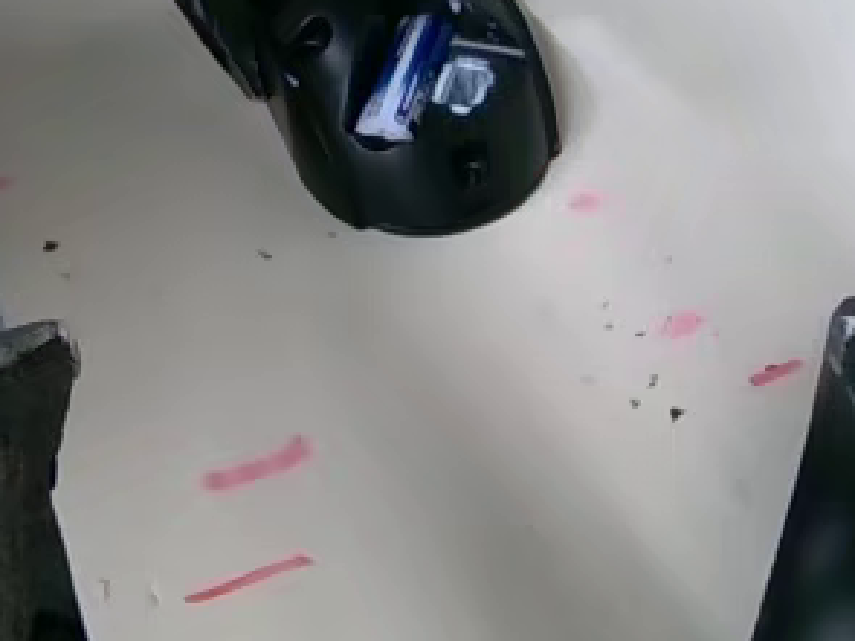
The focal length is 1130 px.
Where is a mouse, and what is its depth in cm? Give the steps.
Pixel: (410, 97)
Endpoints: (268, 104), (513, 6)
Span in the image = sqrt((513 - 268)**2 + (104 - 6)**2) = 264 px
Real span ~ 5.8 cm
Distance from the camera = focal length * real span / span in the image = 1130 * 5.8 / 264 = 24.8 cm
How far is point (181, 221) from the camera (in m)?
0.248
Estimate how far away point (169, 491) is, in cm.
20.8
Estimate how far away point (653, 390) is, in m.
0.214
